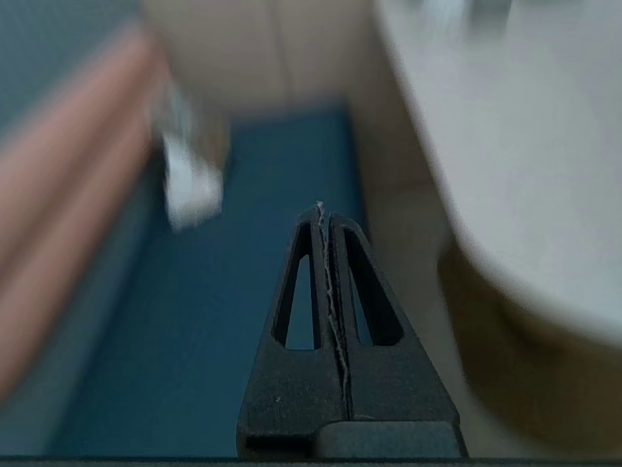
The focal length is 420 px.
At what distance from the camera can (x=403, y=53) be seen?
0.76 metres

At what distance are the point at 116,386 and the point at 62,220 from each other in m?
0.31

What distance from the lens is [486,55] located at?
0.69m

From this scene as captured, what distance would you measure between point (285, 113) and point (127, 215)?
2.256ft

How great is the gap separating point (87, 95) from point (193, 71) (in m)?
0.63

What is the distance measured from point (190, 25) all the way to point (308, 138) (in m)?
0.54

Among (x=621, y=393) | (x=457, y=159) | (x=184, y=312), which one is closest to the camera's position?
(x=457, y=159)

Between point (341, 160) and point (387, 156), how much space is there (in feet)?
1.88

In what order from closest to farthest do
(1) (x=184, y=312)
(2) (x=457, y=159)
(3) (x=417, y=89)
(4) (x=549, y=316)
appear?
1. (4) (x=549, y=316)
2. (2) (x=457, y=159)
3. (3) (x=417, y=89)
4. (1) (x=184, y=312)

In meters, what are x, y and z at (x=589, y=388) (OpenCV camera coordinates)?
(0.650, 0.363, 1.017)

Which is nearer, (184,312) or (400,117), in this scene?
(184,312)

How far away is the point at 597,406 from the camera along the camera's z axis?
98.5 centimetres

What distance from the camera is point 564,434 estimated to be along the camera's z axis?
0.95 m

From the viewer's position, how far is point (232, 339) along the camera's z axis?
74.9cm

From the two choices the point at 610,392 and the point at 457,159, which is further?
the point at 610,392

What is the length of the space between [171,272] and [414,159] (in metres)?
1.09

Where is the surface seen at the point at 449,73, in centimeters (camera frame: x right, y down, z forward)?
(21.2, -24.6, 66.5)

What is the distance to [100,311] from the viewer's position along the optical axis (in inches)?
33.86

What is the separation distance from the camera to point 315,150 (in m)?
1.22

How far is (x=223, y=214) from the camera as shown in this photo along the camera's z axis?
3.471ft

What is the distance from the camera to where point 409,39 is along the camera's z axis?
816mm

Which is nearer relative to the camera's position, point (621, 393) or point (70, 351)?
point (70, 351)

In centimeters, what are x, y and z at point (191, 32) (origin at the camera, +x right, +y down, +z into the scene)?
(-38.7, -65.2, 134.7)
